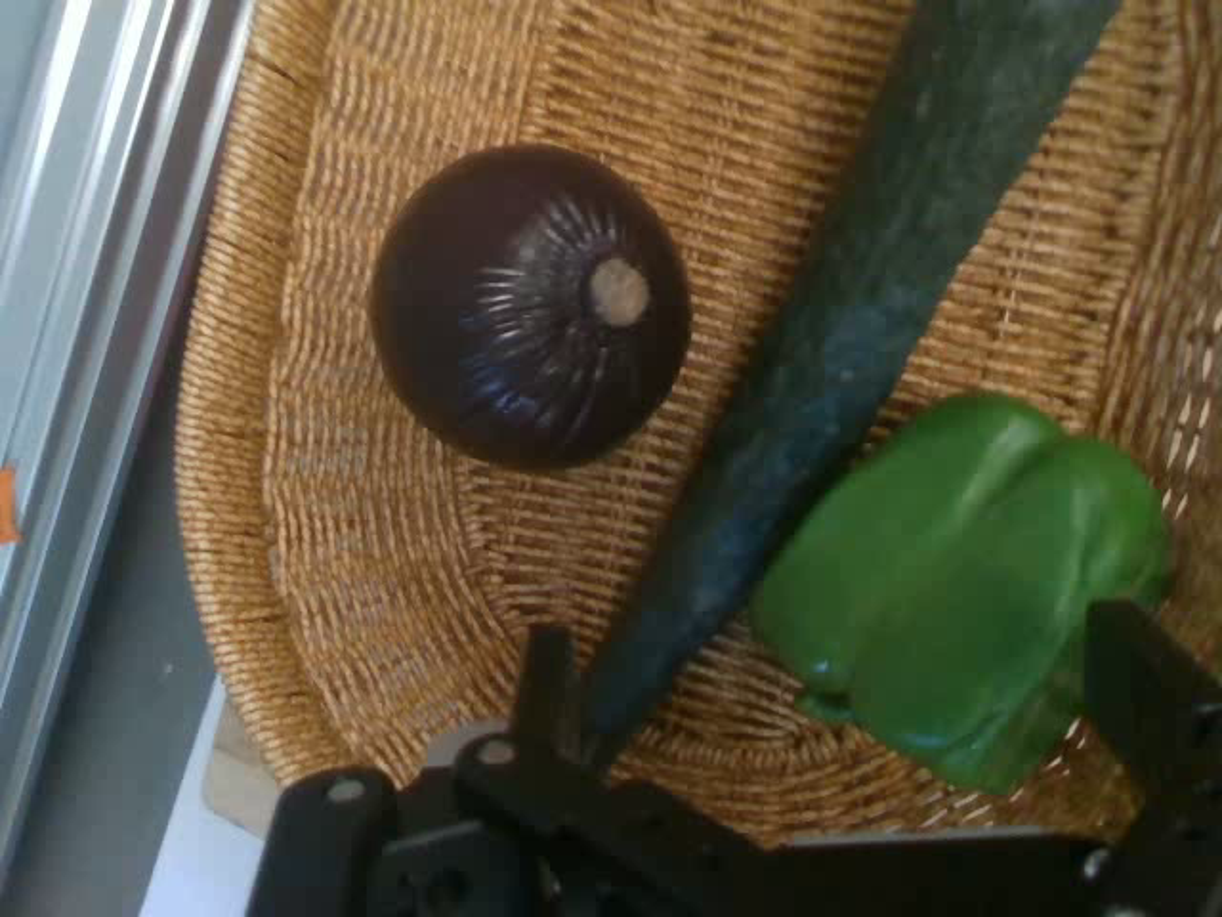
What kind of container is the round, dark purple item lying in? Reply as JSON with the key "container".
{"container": "woven basket"}

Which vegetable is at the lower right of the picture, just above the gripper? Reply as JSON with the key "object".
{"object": "green bell pepper"}

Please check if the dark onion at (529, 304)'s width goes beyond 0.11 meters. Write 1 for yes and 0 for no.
0

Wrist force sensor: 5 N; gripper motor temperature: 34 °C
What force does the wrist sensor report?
The wrist sensor reports a force of 5 N.

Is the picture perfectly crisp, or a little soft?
A little soft

